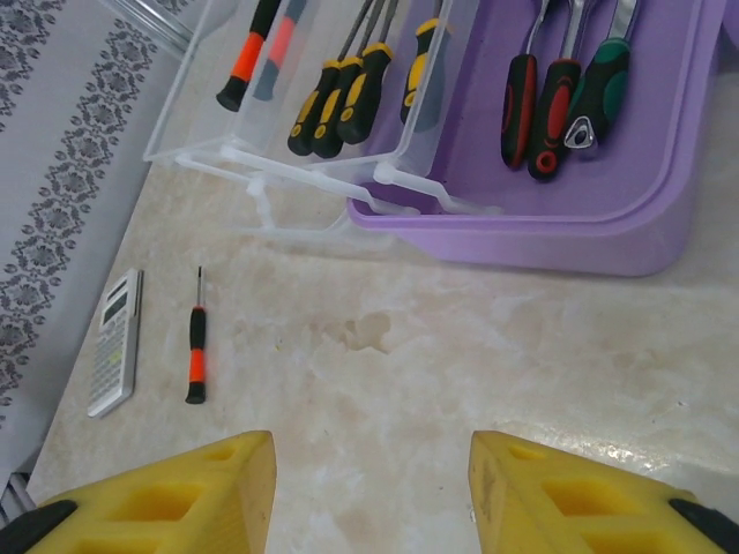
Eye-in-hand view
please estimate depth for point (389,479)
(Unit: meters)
Somewhere near 0.256 m.
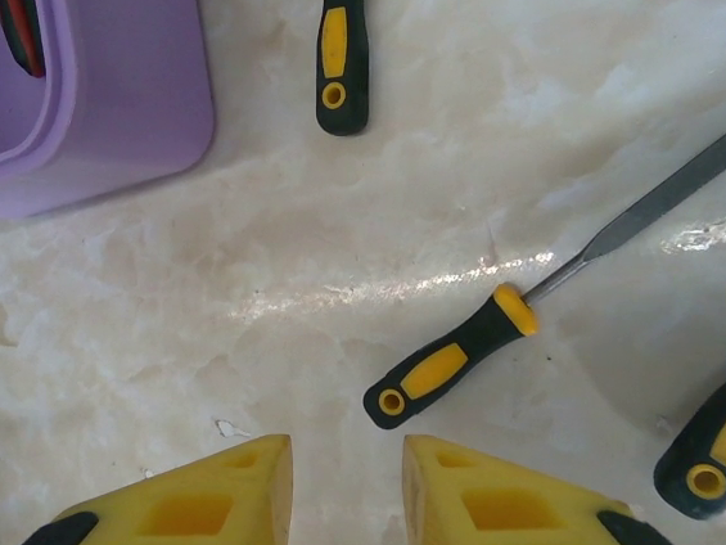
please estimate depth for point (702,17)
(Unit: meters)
Somewhere near 0.135 m.
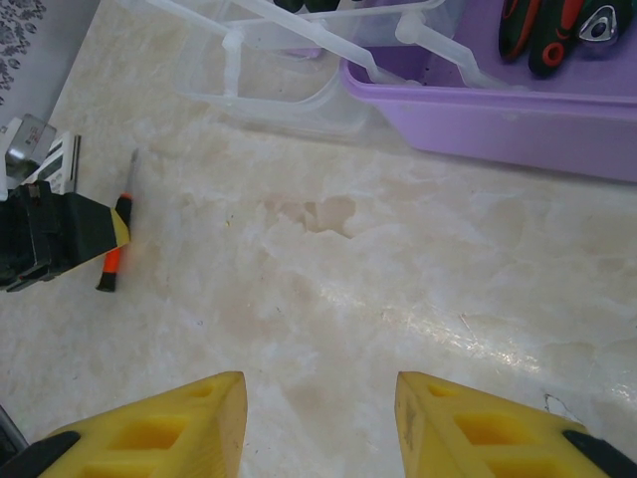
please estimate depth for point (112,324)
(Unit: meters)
Somewhere near 0.348 m.
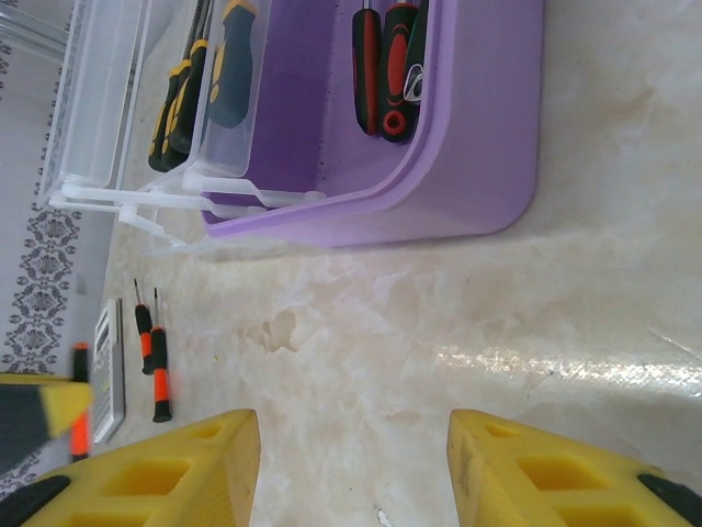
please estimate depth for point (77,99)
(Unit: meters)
Somewhere near 0.223 m.
